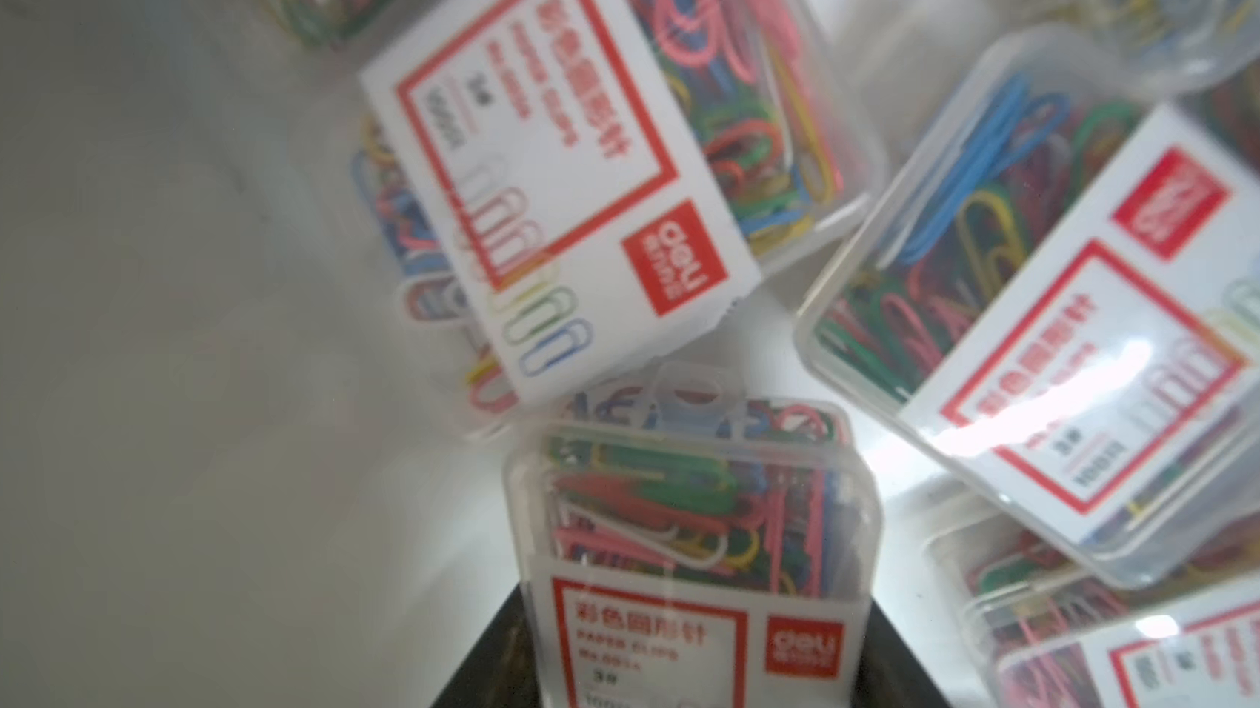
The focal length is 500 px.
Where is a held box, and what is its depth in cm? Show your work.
Position in the image: (692, 549)
Endpoints: (521, 584), (872, 584)
Apparent size = 872 - 521 = 351 px
Real size: about 5.0 cm
Depth = focal length * real size / apparent size = 500 * 5.0 / 351 = 7.1 cm
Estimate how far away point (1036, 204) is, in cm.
6.6
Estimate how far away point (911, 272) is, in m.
0.07
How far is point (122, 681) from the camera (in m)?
0.15
